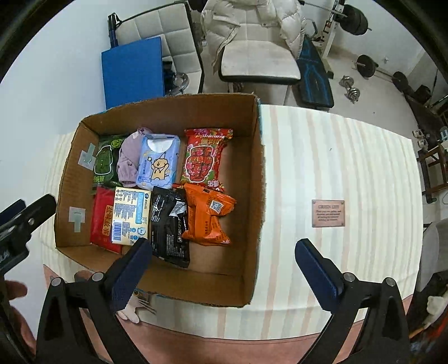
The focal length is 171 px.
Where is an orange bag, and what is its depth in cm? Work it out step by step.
Position in the image: (210, 216)
Edge pixels: (202, 245), (210, 189)
Span in the image = sqrt((210 - 202)^2 + (245 - 189)^2) = 57 px
Actual span: about 9.0 cm
Distance from the camera = focal length * actual span / span in the image = 171 * 9.0 / 57 = 27.0 cm
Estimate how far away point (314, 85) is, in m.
1.056
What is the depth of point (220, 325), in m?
0.266
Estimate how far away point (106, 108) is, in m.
0.665
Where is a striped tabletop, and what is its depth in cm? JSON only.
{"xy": [336, 157], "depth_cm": 30.0}
